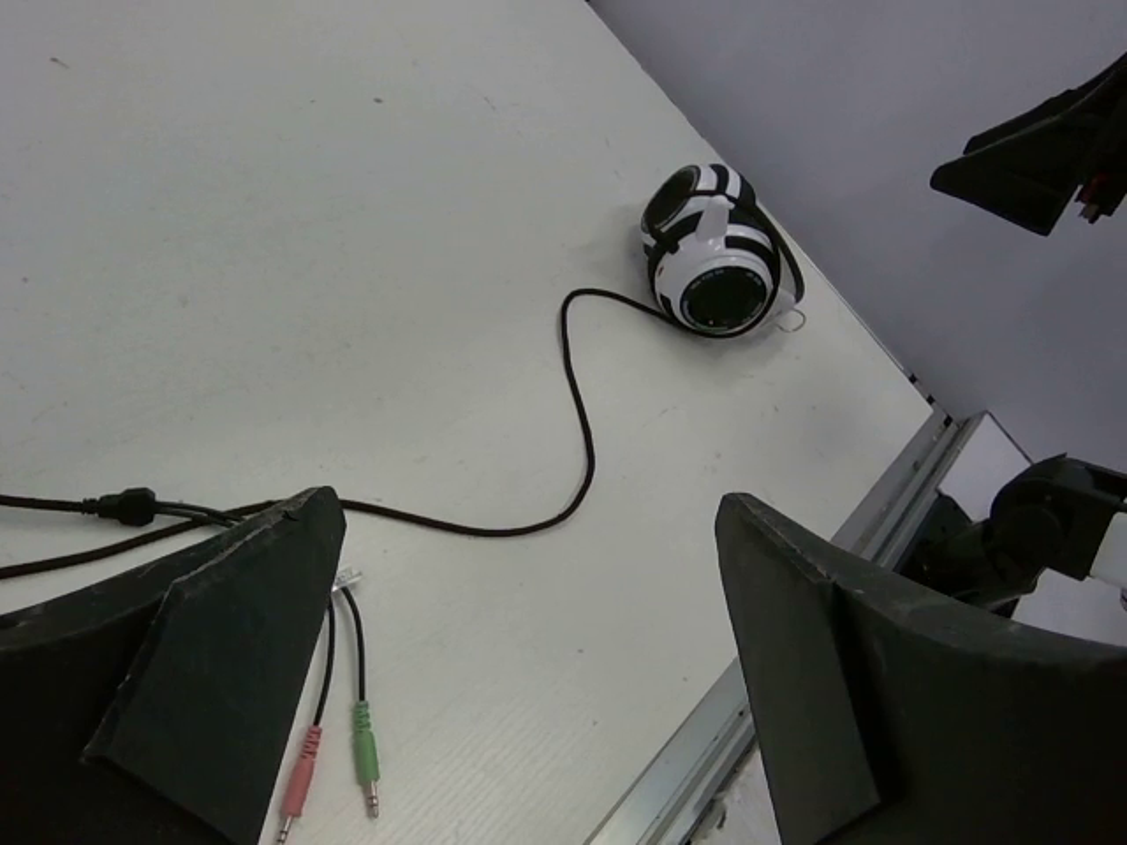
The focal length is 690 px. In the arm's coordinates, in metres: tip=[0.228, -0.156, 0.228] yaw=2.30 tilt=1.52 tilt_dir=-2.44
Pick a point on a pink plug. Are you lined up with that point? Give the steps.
Pink plug: at (303, 770)
Spot straight below the gripper: (310, 716)
Offset right in the picture ≈ 0.001 m
Offset up in the picture ≈ -0.023 m
Picture right, in the arm's axes = (cos(yaw), sin(yaw)) = (cos(2.30), sin(2.30)) = (-0.666, 0.746)
Picture up, in the arm's axes = (-sin(yaw), cos(yaw)) = (-0.746, -0.666)
Move = offset right × picture right + offset up × picture up = 0.001 × (-0.666, 0.746) + (-0.023) × (-0.746, -0.666) = (0.016, 0.016) m
Goal = tip + move = (0.228, -0.156) + (0.016, 0.016) = (0.244, -0.140) m
Distance to move = √(0.016² + 0.016²) = 0.023 m
Lined up (within 0.02 m)? 0.023 ≥ 0.02, so no
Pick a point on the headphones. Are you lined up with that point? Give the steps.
Headphones: at (717, 254)
Spot straight below the gripper: (310, 716)
Offset right in the picture ≈ 0.207 m
Offset up in the picture ≈ 0.328 m
Picture right, in the arm's axes = (cos(yaw), sin(yaw)) = (cos(2.30), sin(2.30)) = (-0.666, 0.746)
Picture up, in the arm's axes = (-sin(yaw), cos(yaw)) = (-0.746, -0.666)
Move = offset right × picture right + offset up × picture up = 0.207 × (-0.666, 0.746) + 0.328 × (-0.746, -0.666) = (-0.383, -0.064) m
Goal = tip + move = (0.228, -0.156) + (-0.383, -0.064) = (-0.155, -0.220) m
Distance to move = √((-0.383)² + (-0.064)²) = 0.388 m
Lined up (within 0.02 m)? 0.388 ≥ 0.02, so no
